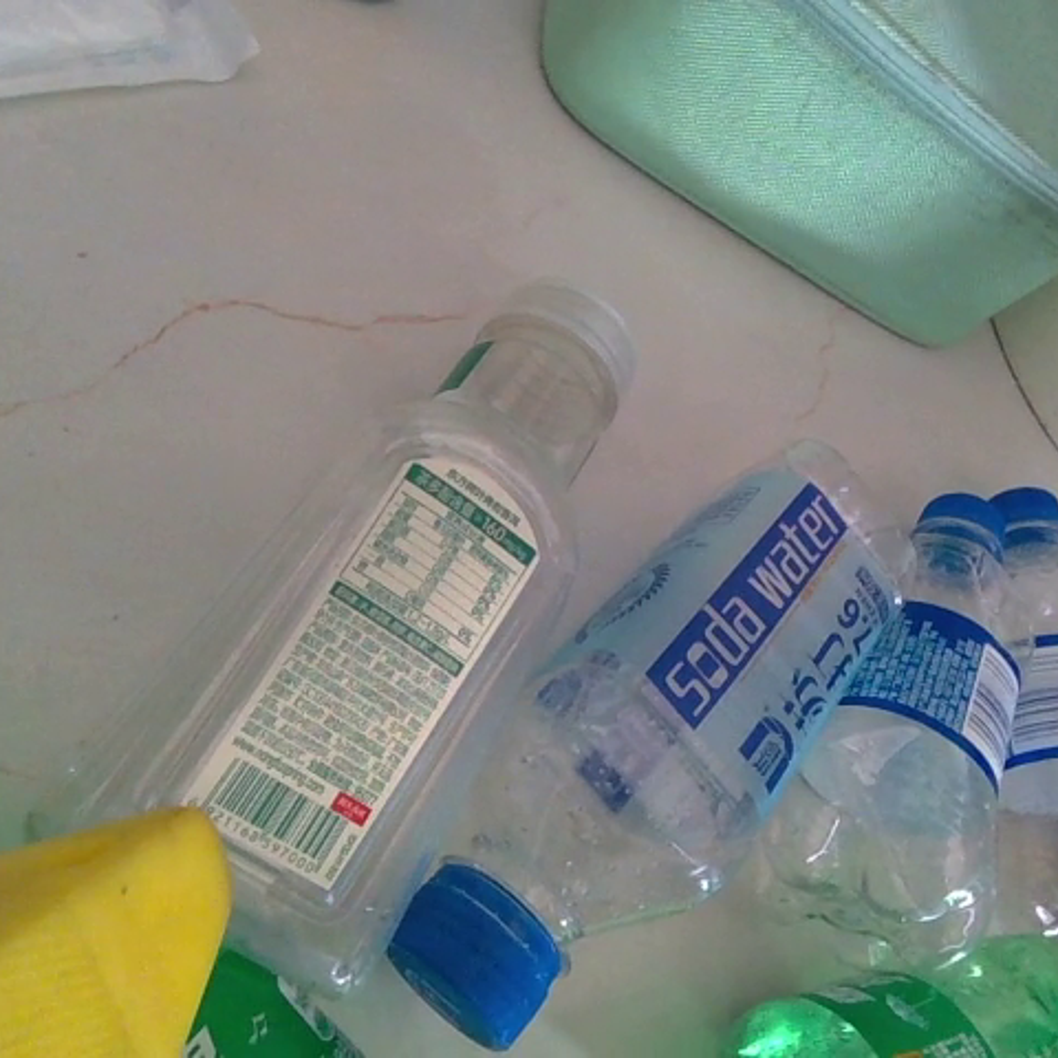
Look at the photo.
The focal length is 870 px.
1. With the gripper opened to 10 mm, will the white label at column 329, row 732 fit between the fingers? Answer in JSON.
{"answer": false}
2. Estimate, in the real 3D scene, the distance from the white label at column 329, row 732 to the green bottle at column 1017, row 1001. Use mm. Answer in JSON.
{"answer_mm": 178}
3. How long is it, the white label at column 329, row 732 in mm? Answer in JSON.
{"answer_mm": 75}
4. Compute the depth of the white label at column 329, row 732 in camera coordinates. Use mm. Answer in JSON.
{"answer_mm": 137}
